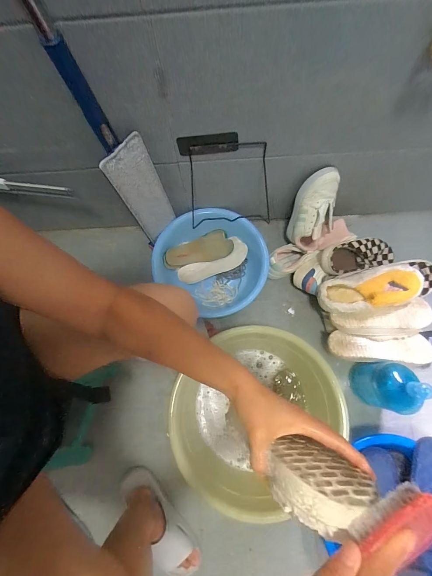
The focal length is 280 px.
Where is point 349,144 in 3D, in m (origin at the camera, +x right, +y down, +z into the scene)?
(0.305, -0.330, 0.632)

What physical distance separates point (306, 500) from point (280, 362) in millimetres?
544

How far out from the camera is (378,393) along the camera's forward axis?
0.669m

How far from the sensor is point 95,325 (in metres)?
0.337

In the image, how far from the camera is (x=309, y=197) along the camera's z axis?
71.9 centimetres

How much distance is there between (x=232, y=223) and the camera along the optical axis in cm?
86.3

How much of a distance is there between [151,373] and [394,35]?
0.879 m

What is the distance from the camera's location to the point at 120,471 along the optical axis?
726 mm

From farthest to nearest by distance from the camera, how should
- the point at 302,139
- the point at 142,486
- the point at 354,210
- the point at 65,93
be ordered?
the point at 354,210 > the point at 142,486 > the point at 302,139 > the point at 65,93

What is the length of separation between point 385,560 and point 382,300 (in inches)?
21.76

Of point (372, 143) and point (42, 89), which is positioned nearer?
point (42, 89)

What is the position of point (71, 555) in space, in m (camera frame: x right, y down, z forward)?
(-0.194, 0.360, 0.371)

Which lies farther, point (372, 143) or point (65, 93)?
point (372, 143)

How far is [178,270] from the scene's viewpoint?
0.853m

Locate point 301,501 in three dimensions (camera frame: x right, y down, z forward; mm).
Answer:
(77, 191, 246)

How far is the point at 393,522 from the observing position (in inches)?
8.71

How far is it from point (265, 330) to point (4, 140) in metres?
0.761

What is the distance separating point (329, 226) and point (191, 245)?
40.9 centimetres

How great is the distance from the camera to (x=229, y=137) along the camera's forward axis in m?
0.603

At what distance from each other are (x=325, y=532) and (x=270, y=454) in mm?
72

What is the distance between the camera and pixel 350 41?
1.473 feet

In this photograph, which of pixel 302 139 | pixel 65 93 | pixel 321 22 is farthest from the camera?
pixel 302 139

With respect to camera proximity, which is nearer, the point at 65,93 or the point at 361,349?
the point at 65,93
